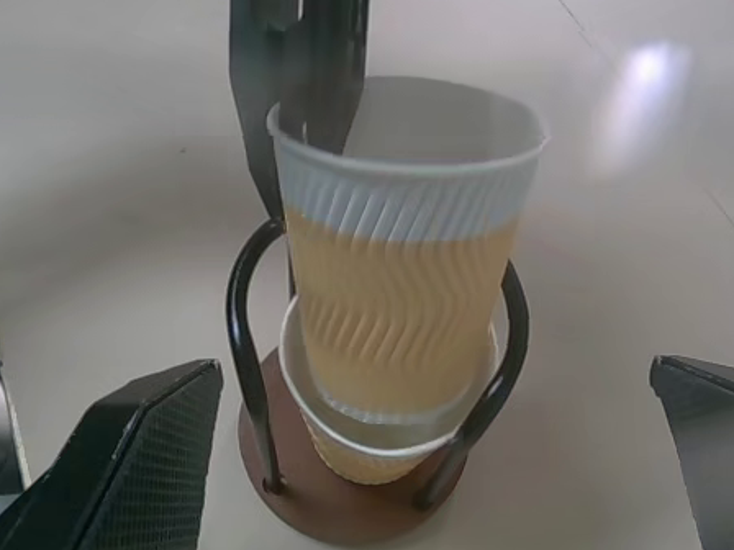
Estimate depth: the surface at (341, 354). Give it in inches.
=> 7 inches
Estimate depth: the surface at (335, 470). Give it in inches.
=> 11 inches
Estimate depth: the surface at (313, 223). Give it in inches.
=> 6 inches
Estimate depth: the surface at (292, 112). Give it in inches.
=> 6 inches
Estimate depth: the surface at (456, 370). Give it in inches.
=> 7 inches
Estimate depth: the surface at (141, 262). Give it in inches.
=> 13 inches
